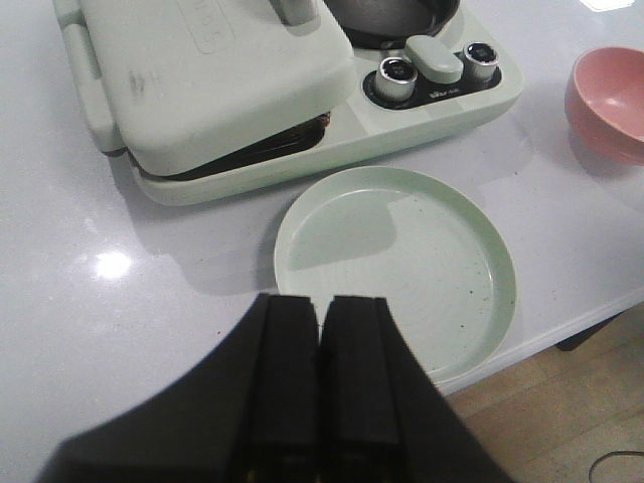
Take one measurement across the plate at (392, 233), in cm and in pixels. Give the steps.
Actual size ≈ 18.5 cm
Edge pixels: (293, 204), (510, 321)
Size in pixels = sqrt((510 - 293)^2 + (321 - 204)^2) = 247 px
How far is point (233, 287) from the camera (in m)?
0.371
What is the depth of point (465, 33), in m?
0.479
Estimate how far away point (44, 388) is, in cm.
31.9
